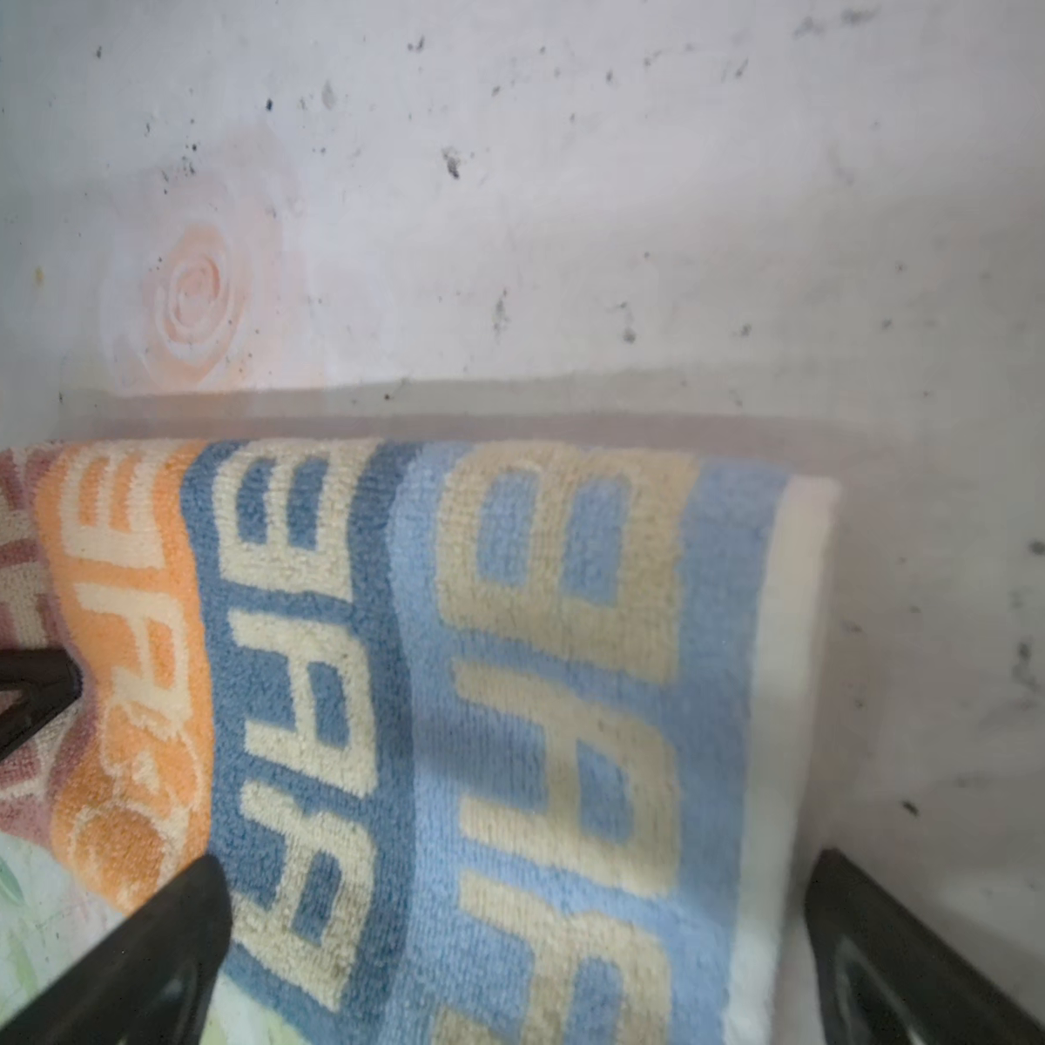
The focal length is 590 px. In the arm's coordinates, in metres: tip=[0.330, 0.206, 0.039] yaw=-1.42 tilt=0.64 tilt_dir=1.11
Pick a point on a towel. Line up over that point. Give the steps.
Towel: at (448, 672)
Spot straight below the gripper: (542, 852)
Gap right in the picture ≈ -0.017 m
Gap up in the picture ≈ 0.029 m
Picture right, in the arm's axes = (cos(yaw), sin(yaw)) = (cos(-1.42), sin(-1.42)) = (0.150, -0.989)
Picture up, in the arm's axes = (-sin(yaw), cos(yaw)) = (0.989, 0.150)
Move = gap right × picture right + gap up × picture up = -0.017 × (0.150, -0.989) + 0.029 × (0.989, 0.150) = (0.026, 0.021) m
Goal = tip + move = (0.330, 0.206) + (0.026, 0.021) = (0.356, 0.227) m
Distance to move = √(0.026² + 0.021²) = 0.033 m
Lined up to begin with (within 0.02 m)? 0.033 ≥ 0.02, so no
